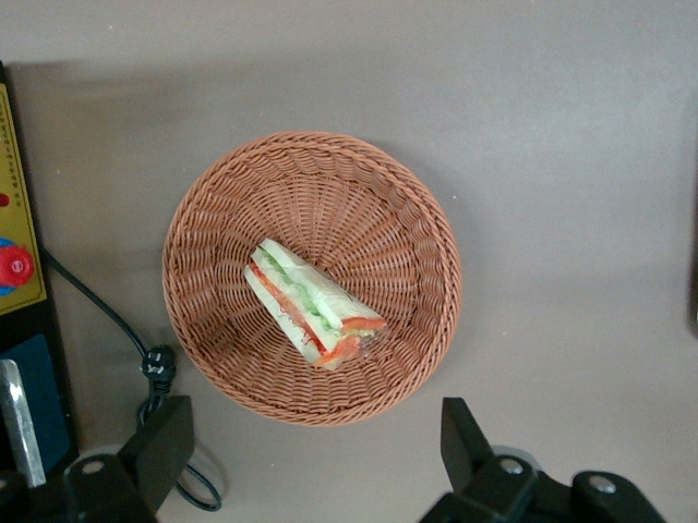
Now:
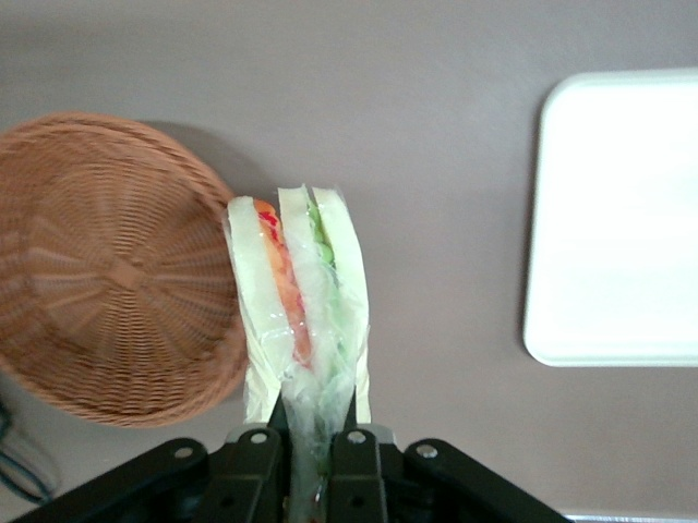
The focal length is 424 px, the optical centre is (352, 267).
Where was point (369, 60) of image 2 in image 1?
[543, 70]
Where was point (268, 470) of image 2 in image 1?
on the gripper
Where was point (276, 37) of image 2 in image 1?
[457, 56]
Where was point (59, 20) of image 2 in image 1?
[264, 57]
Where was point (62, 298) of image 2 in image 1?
[249, 305]
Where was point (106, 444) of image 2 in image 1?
[274, 449]
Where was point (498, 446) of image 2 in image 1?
[671, 436]
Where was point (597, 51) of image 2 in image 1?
out of view
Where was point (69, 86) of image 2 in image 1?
[266, 113]
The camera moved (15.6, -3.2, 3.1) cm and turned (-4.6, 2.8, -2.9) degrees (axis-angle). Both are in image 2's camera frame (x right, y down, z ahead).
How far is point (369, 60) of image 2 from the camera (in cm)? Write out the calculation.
In image 1: (543, 70)
Lens distortion: small
With the camera's turn undone = (543, 70) rotated by (4.6, -2.8, 2.9) degrees = (536, 42)
Shift in x = 536 - 369 = 167 px
Pixels from centre = 536 - 352 = 184 px
Depth = (focal length * move right - pixels from centre * move ahead) / shift = (424 * 15.6 - 184 * 3.1) / 167 = (6614.4 - 570.4) / 167 = 6044 / 167 = 36.2 cm
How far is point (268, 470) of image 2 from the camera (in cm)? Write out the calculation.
In image 1: it moves with the camera, so can't triangulate
Estimated depth ≈ 10.0 cm
